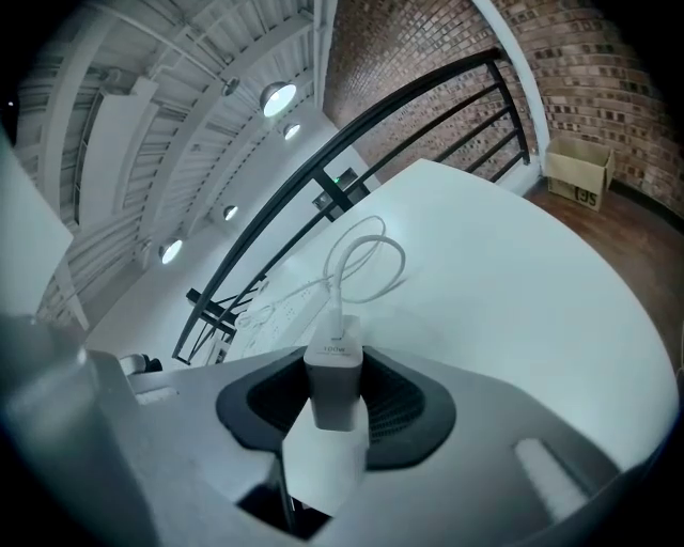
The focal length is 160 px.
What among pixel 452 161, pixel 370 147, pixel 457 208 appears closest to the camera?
pixel 457 208

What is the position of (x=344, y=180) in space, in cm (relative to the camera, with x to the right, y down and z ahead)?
(15.1, -305.2, 520.4)

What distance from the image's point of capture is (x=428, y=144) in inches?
71.93

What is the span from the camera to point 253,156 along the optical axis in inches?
164.79

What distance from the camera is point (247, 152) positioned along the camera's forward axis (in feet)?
12.910

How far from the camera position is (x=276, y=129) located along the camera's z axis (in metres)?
3.927

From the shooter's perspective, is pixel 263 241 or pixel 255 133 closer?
pixel 255 133

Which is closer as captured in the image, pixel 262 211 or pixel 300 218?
pixel 262 211

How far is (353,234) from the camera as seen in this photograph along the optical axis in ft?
1.132

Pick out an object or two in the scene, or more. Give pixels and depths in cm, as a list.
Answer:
- charger (333,374): 7.8 cm

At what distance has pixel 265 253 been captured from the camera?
207.76 inches

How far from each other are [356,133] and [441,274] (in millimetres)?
776

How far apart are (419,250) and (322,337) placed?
0.485 feet

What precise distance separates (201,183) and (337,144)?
4505 millimetres

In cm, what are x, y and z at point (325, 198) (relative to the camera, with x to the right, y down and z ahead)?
(-53.2, -247.9, 547.2)

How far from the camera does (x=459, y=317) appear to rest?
0.103 metres

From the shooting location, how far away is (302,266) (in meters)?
0.442

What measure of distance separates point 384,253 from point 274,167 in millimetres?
5777
